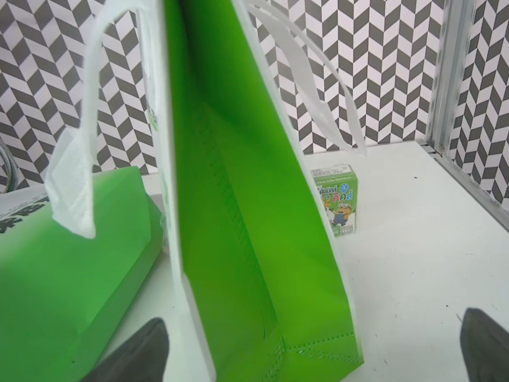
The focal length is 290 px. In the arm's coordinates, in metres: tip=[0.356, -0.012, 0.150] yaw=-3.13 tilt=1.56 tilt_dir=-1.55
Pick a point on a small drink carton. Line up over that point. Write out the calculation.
Small drink carton: at (338, 204)
Spot straight below the gripper: below the picture
Gap right in the picture: about 0.040 m
Gap up in the picture: about 0.204 m
Picture right, in the arm's axes = (cos(yaw), sin(yaw)) = (cos(-3.13), sin(-3.13)) = (-1.000, -0.012)
Picture up, in the arm's axes = (-sin(yaw), cos(yaw)) = (0.012, -1.000)
Move = gap right * picture right + gap up * picture up = 0.040 * (-1.000, -0.012) + 0.204 * (0.012, -1.000) = (-0.038, -0.204) m
Goal = tip + move = (0.356, -0.012) + (-0.038, -0.204) = (0.318, -0.216) m
Distance to move = sqrt((-0.038)^2 + (-0.204)^2) = 0.208 m
Lined up already (within 0.02 m)? 0.208 >= 0.02, so no
